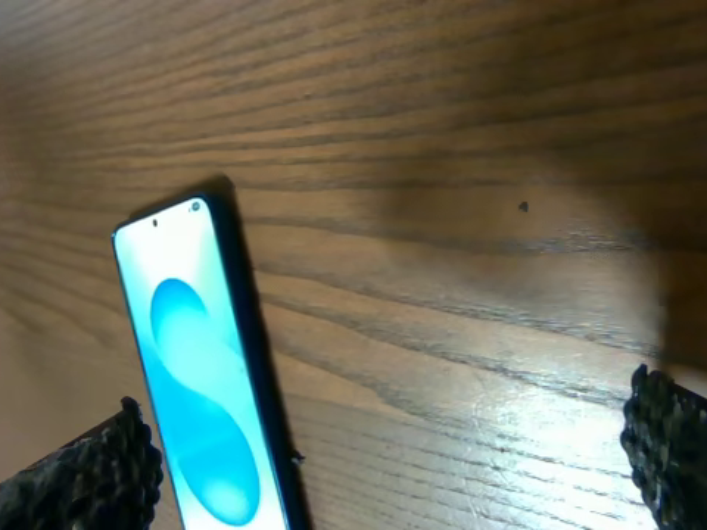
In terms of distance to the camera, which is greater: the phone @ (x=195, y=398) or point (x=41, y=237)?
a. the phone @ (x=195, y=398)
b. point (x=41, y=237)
b
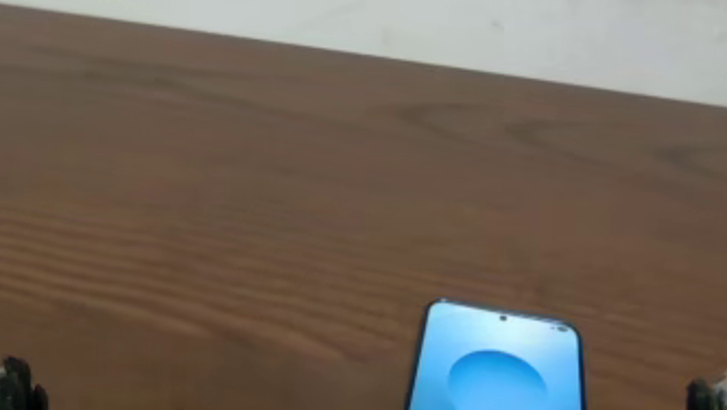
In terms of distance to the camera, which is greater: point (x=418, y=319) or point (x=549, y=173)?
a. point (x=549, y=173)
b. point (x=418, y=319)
a
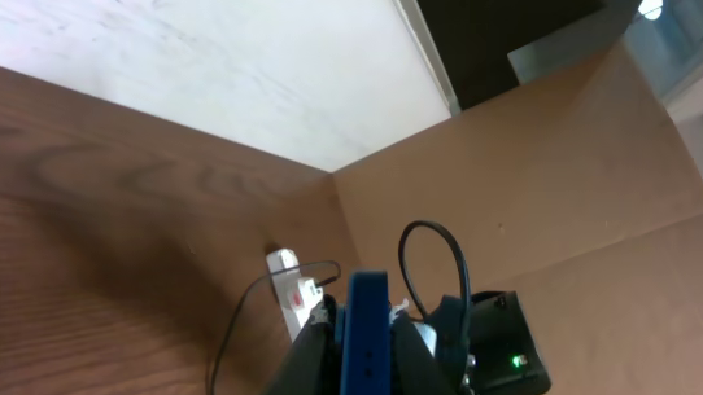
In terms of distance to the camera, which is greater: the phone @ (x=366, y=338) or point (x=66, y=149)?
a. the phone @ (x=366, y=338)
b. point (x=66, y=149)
b
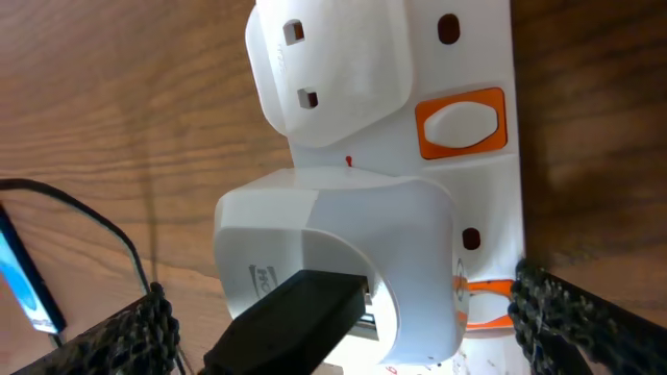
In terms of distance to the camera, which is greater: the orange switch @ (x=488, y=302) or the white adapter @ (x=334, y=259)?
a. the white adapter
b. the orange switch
b
